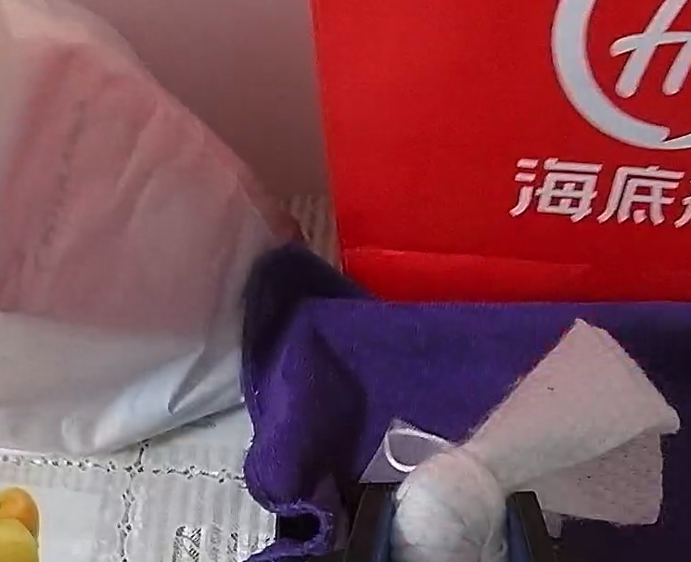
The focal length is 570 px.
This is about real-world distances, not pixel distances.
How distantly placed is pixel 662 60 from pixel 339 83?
0.335 ft

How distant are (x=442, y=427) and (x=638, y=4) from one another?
17.4 centimetres

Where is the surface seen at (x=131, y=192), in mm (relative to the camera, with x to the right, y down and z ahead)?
(-67, -29, 168)

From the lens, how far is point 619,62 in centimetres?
15.4

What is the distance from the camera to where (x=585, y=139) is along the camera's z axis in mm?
177

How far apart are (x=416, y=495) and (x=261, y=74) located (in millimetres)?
229

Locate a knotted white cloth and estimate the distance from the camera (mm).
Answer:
[456,546], 102 mm

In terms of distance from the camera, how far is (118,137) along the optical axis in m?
0.162

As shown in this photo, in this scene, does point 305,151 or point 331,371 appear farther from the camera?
point 305,151

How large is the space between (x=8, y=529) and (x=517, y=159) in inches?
10.31

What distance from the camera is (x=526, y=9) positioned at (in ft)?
0.484

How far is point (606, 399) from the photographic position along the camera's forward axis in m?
0.118

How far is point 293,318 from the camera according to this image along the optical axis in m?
0.231

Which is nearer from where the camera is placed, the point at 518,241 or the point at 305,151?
the point at 518,241

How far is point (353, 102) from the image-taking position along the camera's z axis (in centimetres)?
18.2

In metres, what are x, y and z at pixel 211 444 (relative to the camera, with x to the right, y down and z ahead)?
(-0.059, 0.068, 0.234)

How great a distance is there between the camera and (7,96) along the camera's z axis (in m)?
0.119

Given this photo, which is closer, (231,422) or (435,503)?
(435,503)
